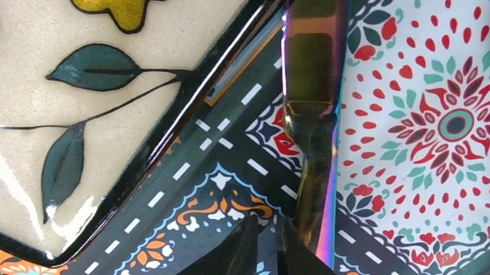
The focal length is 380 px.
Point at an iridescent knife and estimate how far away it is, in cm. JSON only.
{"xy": [320, 6], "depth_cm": 10.8}
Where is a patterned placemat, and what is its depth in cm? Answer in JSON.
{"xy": [448, 180], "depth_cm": 14.3}
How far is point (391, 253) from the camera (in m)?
0.16
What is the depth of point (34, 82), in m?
0.11
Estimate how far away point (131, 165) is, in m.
0.12
